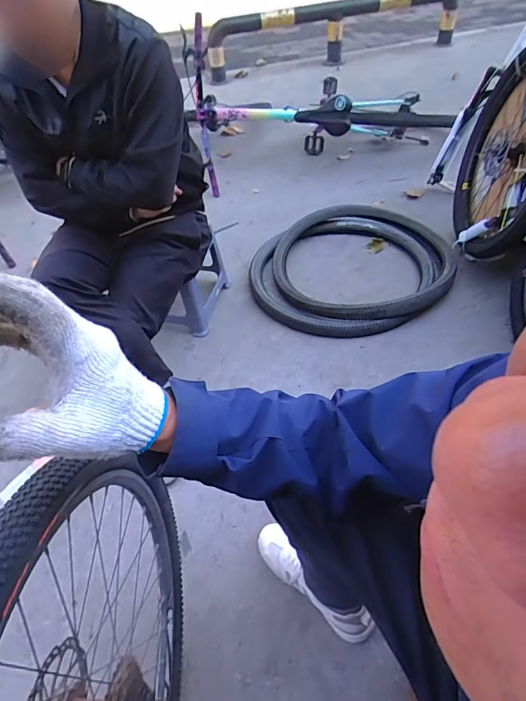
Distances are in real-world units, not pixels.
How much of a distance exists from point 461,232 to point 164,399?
135.4 cm

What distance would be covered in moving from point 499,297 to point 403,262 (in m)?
0.319

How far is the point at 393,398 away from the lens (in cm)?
39.9

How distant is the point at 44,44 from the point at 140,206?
1.092 ft

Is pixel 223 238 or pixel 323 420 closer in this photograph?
pixel 323 420

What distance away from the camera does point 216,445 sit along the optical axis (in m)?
0.384

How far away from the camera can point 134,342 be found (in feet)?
3.413

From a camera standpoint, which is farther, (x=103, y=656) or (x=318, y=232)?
(x=318, y=232)

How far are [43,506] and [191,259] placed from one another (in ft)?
2.792

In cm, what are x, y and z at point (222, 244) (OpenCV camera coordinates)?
(-15.8, -41.3, 172.7)

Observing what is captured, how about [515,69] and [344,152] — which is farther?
[344,152]

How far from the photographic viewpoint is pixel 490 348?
122.6 centimetres

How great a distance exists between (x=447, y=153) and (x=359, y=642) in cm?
156.5

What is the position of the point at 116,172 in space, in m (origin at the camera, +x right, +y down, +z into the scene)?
(-0.311, -0.377, 0.938)

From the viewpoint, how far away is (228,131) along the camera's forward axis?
2413 millimetres

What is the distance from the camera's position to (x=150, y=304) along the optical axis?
1.113 meters

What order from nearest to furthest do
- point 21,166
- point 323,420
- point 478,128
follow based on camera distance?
point 323,420
point 21,166
point 478,128

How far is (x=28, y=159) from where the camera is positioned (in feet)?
3.351

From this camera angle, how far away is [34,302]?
272 mm

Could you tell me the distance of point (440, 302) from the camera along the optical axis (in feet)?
4.490

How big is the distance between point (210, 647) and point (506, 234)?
1.226 meters

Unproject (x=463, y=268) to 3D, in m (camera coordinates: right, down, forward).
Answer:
(0.664, -0.269, 1.462)

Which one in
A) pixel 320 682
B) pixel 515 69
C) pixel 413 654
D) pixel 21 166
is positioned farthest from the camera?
pixel 515 69
